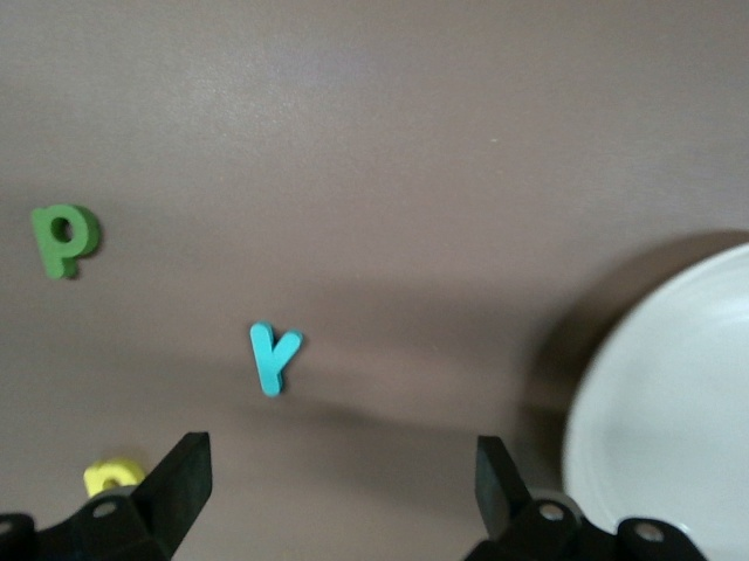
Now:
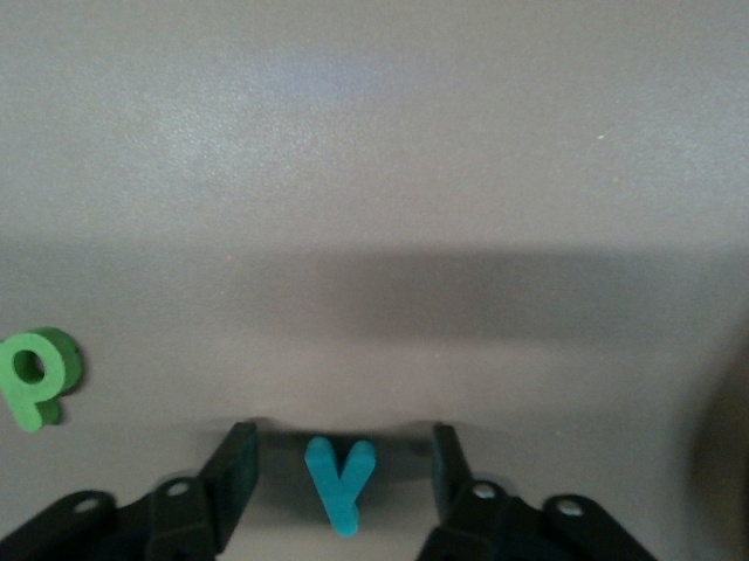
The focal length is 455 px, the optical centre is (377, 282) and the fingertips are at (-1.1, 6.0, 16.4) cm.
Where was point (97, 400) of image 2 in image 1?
[105, 265]
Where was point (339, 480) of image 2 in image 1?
[272, 353]
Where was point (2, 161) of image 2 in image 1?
[69, 78]
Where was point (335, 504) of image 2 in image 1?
[265, 370]
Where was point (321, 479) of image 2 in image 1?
[258, 348]
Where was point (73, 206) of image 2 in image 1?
[114, 120]
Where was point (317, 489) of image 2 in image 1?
[255, 354]
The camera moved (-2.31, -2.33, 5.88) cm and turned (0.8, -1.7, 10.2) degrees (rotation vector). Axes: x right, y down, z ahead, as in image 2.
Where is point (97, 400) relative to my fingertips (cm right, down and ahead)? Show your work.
In image 1: (105, 265)
Lens distortion: small
Without the rotation = (105, 265) rotated by (-0.8, 1.7, -10.2) degrees = (125, 318)
Parallax in y = 318 − 400 = -82 px
Pixels from centre = 318 − 282 = 36 px
Depth = (focal length × move down − pixels from centre × move ahead) / parallax = (455 × (-2.33) − 36 × 5.88) / (-82) = (-1060.15 − 211.68) / (-82) = -1271.83 / (-82) = 15.5 cm
Right of the camera ≈ -9.7 cm
Down from the camera ≈ 4.1 cm
Offset = (right, down, depth) − fingertips = (-9.7, 4.1, 15.5) − (-1.1, 6.0, 16.4) = (-8.6, -1.9, -0.9) cm
Between the fingers? no
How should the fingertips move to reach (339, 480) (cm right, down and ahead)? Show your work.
In image 1: (272, 353)
Lens distortion: small
Without the rotation = (272, 353) rotated by (-0.8, 1.7, -10.2) degrees = (301, 375)
Parallax in y = 375 − 480 = -105 px
Pixels from centre = 375 − 282 = 93 px
Depth = (focal length × move down − pixels from centre × move ahead) / parallax = (455 × (-2.33) − 93 × 5.88) / (-105) = (-1060.15 − 546.84) / (-105) = -1606.99 / (-105) = 15.3 cm
Right of the camera = (x − centre x) × depth / focal length = (339 − 377) × 15.3 / 455 = -1.3 cm
Down from the camera = (y − centre y) × depth / focal length = (480 − 282) × 15.3 / 455 = 6.7 cm
Offset = (right, down, depth) − fingertips = (-1.3, 6.7, 15.3) − (-1.1, 6.0, 16.4) = (-0.2, 0.7, -1.1) cm
Between the fingers? yes
